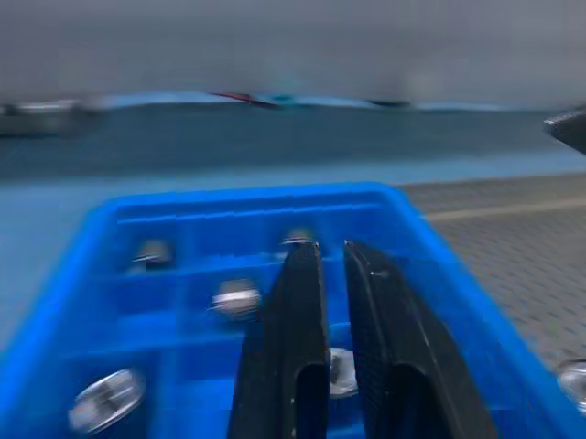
Who's farther from the camera here, the spot at pixel column 362, row 229 or the spot at pixel column 478, row 345?
A) the spot at pixel column 362, row 229 B) the spot at pixel column 478, row 345
Answer: A)
distance from camera to the spot at pixel column 486, row 354?
A) 2.5 cm B) 9.1 cm C) 17.3 cm D) 4.8 cm
Answer: C)
Need depth of the spot at pixel column 190, row 235 from the camera.
A) 26.8 cm B) 7.7 cm C) 4.1 cm D) 14.4 cm
Answer: A)
What depth would a depth sensor at the camera report for the spot at pixel column 548, row 372?
A) 30.9 cm B) 15.6 cm
Answer: B)
